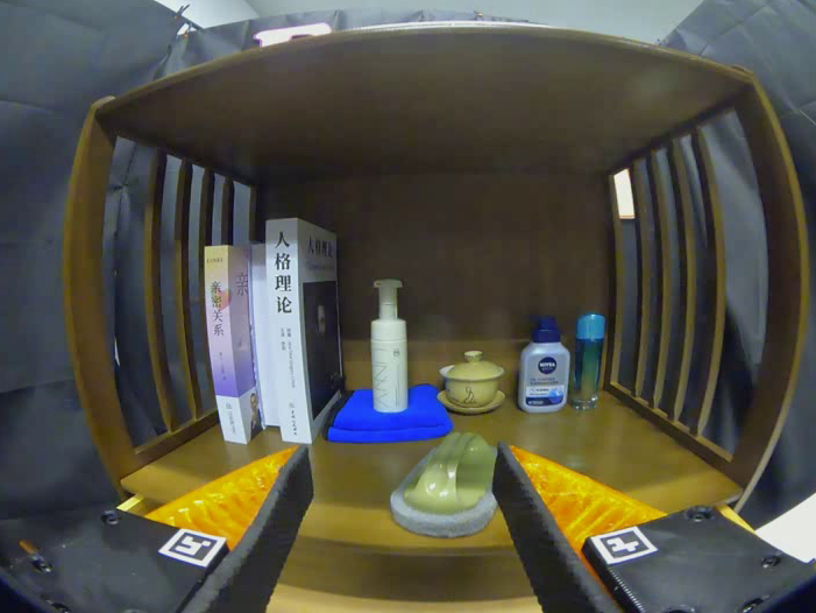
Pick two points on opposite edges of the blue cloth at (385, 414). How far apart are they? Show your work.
Physical span ~ 12.5 cm
Opposite edges: (334, 419), (446, 410)
Span in pixels = sqrt((446 - 334)**2 + (419 - 410)**2) = 112 px
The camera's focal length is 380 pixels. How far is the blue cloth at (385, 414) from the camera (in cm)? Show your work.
Depth = focal length * physical span / span in pixels = 380 * 12.5 / 112 = 42.4 cm
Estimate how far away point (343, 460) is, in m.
0.34
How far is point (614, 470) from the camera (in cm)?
28.1
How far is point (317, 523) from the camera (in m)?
0.23
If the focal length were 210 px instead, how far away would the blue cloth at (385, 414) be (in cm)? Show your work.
Depth = focal length * physical span / span in pixels = 210 * 12.5 / 112 = 23.4 cm
